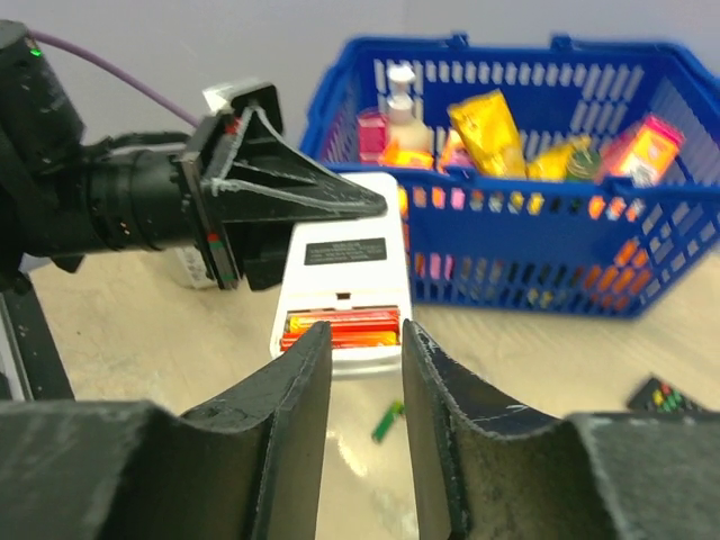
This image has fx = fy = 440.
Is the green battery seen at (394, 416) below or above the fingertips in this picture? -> below
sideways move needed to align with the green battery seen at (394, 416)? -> 2.6 cm to the right
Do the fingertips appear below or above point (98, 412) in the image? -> above
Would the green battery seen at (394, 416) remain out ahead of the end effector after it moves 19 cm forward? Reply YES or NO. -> NO
